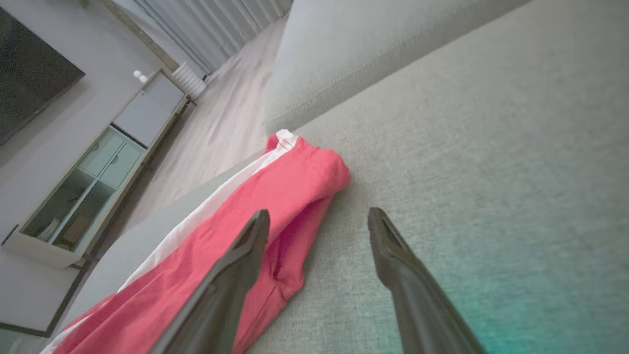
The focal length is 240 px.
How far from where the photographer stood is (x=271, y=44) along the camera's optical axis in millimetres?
2308

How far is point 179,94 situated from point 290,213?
302.0cm

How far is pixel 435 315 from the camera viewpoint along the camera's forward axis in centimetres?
6.1

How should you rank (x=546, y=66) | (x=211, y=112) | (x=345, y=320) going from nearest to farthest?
(x=345, y=320)
(x=546, y=66)
(x=211, y=112)

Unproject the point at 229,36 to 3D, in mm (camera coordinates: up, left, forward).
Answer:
(2099, 1119, 3124)

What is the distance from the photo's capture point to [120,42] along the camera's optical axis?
8.105ft

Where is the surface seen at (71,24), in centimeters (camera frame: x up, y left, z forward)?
(160.0, 226.9, 209.5)

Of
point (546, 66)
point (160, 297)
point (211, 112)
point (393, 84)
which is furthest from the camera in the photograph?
point (211, 112)

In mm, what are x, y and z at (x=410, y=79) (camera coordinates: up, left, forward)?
(106, -86, 218)

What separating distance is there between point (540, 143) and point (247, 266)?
0.480 ft

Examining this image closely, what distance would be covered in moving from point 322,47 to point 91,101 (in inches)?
104.68

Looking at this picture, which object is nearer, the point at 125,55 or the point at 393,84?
the point at 393,84

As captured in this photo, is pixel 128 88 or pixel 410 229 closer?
pixel 410 229

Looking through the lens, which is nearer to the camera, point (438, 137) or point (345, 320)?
point (345, 320)

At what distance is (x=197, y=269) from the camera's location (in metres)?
0.198

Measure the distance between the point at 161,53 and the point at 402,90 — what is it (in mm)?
3434

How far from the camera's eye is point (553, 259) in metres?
0.090

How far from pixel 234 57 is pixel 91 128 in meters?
1.814

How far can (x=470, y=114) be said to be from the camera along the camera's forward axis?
5.91 inches

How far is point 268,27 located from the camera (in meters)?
2.894

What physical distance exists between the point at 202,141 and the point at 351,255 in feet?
6.445

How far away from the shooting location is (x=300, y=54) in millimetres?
474

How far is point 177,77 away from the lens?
272.3 cm
